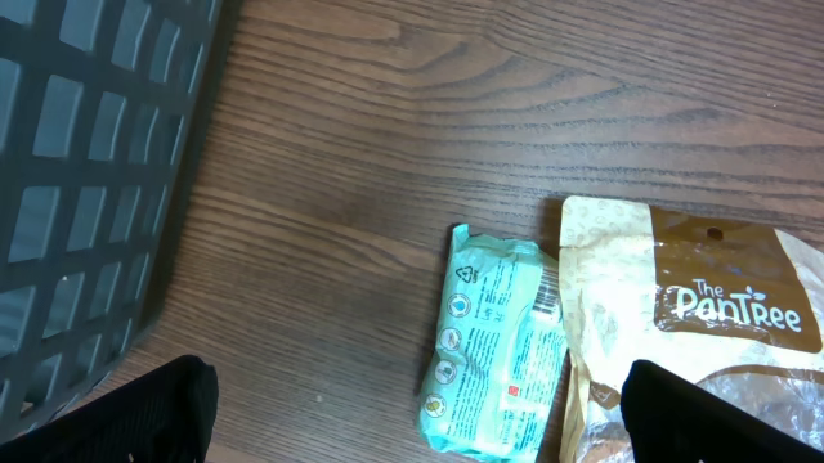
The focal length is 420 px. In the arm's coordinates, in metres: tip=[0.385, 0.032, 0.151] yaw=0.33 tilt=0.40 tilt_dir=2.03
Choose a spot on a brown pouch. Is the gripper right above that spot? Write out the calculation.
Brown pouch: at (693, 290)
Where the gripper would land: (427, 274)
Offset right in the image ~ 0.128 m
Offset up in the image ~ 0.001 m
Image right, in the arm's axes = (cos(yaw), sin(yaw)) = (cos(0.33), sin(0.33)) = (0.946, 0.324)
Image up, in the arm's axes = (-sin(yaw), cos(yaw)) = (-0.324, 0.946)
Move = offset right * image right + offset up * image up = 0.128 * (0.946, 0.324) + 0.001 * (-0.324, 0.946) = (0.121, 0.042) m
New position = tip + move = (0.385, 0.032) + (0.121, 0.042) = (0.506, 0.074) m
Length of the move = sqrt(0.121**2 + 0.042**2) = 0.128 m
Lined up (within 0.02 m)? 0.128 >= 0.02, so no
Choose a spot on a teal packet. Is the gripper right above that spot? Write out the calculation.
Teal packet: at (493, 374)
Where the gripper would land: (427, 274)
Offset right in the image ~ 0.038 m
Offset up in the image ~ -0.050 m
Image right, in the arm's axes = (cos(yaw), sin(yaw)) = (cos(0.33), sin(0.33)) = (0.946, 0.324)
Image up, in the arm's axes = (-sin(yaw), cos(yaw)) = (-0.324, 0.946)
Move = offset right * image right + offset up * image up = 0.038 * (0.946, 0.324) + (-0.050) * (-0.324, 0.946) = (0.052, -0.035) m
New position = tip + move = (0.385, 0.032) + (0.052, -0.035) = (0.437, -0.003) m
Length of the move = sqrt(0.052**2 + (-0.035)**2) = 0.063 m
Lined up (within 0.02 m)? 0.063 >= 0.02, so no
